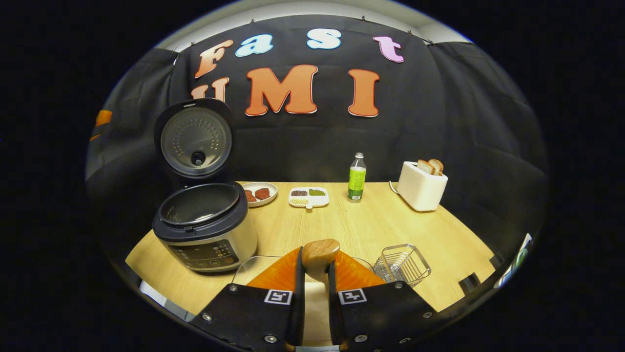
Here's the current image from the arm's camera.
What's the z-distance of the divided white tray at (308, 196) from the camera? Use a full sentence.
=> The divided white tray at (308, 196) sits 62.5 cm from the camera.
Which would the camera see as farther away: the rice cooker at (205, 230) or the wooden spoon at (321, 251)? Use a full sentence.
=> Of the rice cooker at (205, 230) and the wooden spoon at (321, 251), the camera is farther from the rice cooker.
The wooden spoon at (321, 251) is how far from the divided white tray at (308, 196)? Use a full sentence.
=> The distance of the divided white tray at (308, 196) from the wooden spoon at (321, 251) is about 51.6 cm.
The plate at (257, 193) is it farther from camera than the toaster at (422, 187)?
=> yes
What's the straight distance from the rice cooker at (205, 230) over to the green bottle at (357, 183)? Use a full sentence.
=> The rice cooker at (205, 230) and the green bottle at (357, 183) are 50.3 cm apart.
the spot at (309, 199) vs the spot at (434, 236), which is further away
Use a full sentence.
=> As for the spot at (309, 199) and the spot at (434, 236), the farther away is the spot at (309, 199).
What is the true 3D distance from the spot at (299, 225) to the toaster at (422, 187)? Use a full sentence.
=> The spot at (299, 225) and the toaster at (422, 187) sit about 44.4 cm from each other.
